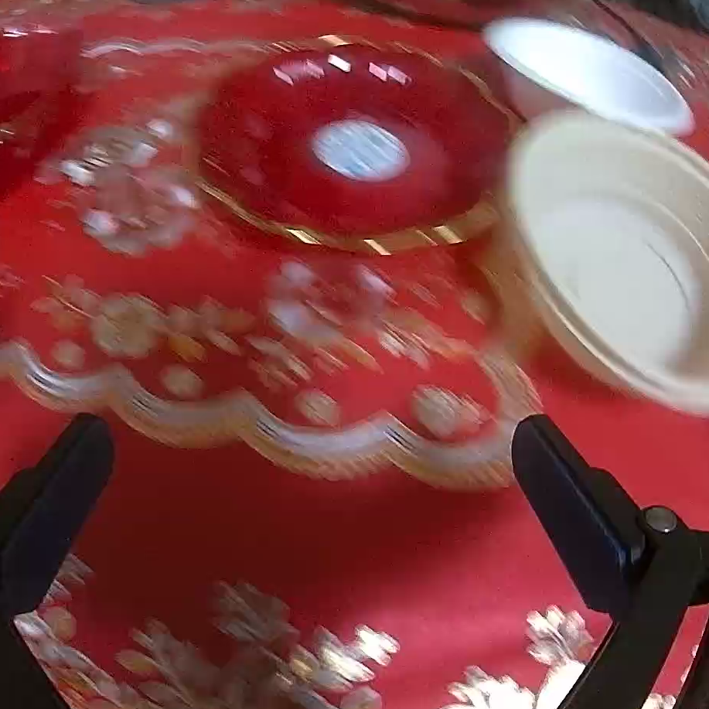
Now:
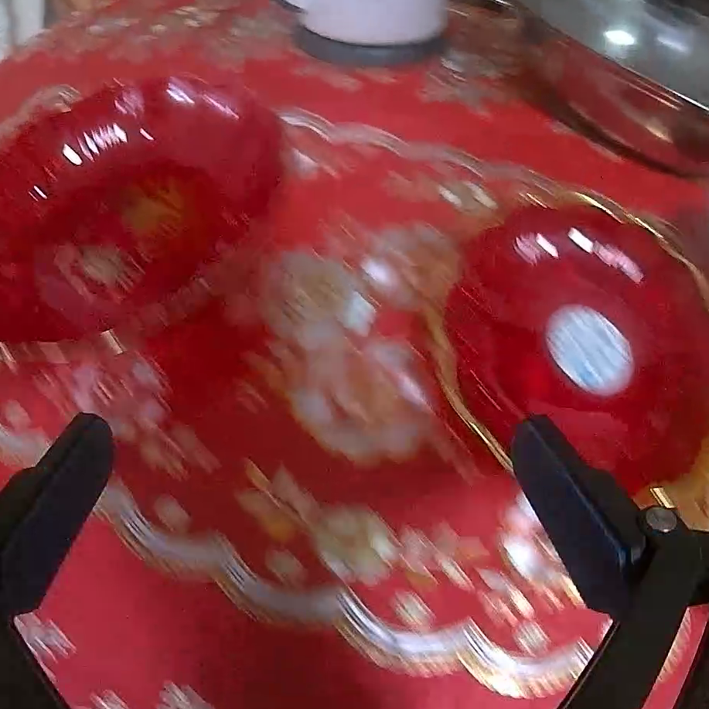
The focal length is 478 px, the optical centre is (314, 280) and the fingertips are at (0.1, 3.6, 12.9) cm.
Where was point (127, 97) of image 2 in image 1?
out of view
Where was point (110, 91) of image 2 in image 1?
out of view
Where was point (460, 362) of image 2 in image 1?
[220, 166]
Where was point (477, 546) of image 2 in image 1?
[244, 314]
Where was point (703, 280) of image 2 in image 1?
[477, 77]
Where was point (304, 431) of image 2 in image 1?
[90, 241]
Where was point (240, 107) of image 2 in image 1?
[59, 31]
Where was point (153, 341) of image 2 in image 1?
out of view
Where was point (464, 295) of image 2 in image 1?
[220, 116]
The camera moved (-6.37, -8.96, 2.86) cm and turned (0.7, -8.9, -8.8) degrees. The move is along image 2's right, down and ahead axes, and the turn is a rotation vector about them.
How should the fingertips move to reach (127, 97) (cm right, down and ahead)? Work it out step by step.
Match in image 1: out of view, so can't triangulate
Estimated depth ≈ 26.8 cm
Right of the camera ≈ -11.7 cm
Down from the camera ≈ -11.4 cm
Offset = (right, down, depth) - fingertips = (-11.7, -11.4, 26.8) - (0.1, 3.6, 12.9) = (-11.8, -15.0, 13.9) cm
Between the fingers? no
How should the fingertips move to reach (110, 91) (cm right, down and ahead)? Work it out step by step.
Match in image 1: out of view, so can't triangulate
Estimated depth ≈ 26.8 cm
Right of the camera ≈ -13.0 cm
Down from the camera ≈ -12.0 cm
Offset = (right, down, depth) - fingertips = (-13.0, -12.0, 26.8) - (0.1, 3.6, 12.9) = (-13.1, -15.6, 13.9) cm
Between the fingers? no
